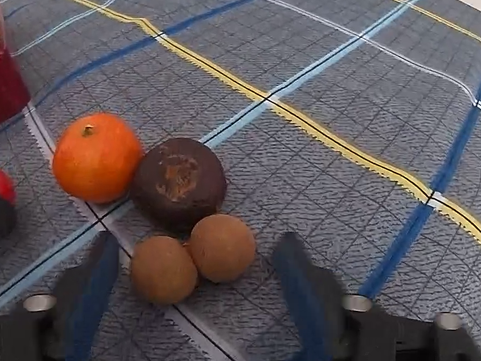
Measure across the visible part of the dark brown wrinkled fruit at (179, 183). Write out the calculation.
True size ~ 3.7 cm
Edges: (142, 212), (216, 155)
Size in pixels = sqrt((216 - 142)**2 + (212 - 155)**2) = 93 px
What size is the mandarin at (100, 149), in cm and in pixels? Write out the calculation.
True size ~ 3.9 cm
Edges: (78, 198), (116, 115)
Size in pixels = sqrt((116 - 78)**2 + (198 - 115)**2) = 91 px
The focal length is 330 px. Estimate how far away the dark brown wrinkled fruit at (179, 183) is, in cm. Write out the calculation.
Depth = focal length * true size / size in pixels = 330 * 3.7 / 93 = 13.1 cm
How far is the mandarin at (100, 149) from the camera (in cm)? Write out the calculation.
Depth = focal length * true size / size in pixels = 330 * 3.9 / 91 = 14.1 cm
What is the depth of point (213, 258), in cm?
10.9
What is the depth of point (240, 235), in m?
0.111
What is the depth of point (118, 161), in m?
0.131
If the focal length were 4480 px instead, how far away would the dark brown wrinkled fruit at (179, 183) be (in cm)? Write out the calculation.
Depth = focal length * true size / size in pixels = 4480 * 3.7 / 93 = 178.2 cm
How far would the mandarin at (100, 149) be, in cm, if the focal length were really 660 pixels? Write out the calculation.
Depth = focal length * true size / size in pixels = 660 * 3.9 / 91 = 28.3 cm
